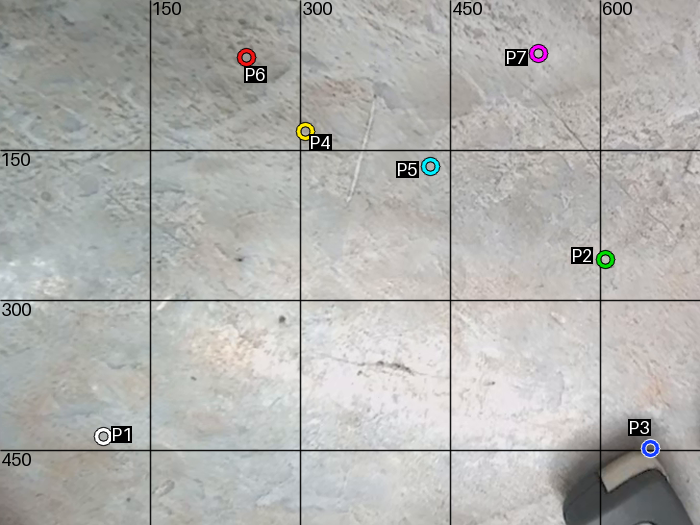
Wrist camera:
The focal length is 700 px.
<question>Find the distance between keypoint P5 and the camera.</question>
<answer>165mm</answer>
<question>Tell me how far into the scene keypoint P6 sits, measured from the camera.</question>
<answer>156mm</answer>
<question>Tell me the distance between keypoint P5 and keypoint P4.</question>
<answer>28mm</answer>
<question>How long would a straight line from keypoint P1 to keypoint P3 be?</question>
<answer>142mm</answer>
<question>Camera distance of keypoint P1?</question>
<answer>189mm</answer>
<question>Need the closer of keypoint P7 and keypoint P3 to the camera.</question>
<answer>Keypoint P7</answer>
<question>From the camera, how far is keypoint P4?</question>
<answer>162mm</answer>
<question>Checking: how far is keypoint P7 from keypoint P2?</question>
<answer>55mm</answer>
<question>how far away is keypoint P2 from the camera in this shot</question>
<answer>175mm</answer>
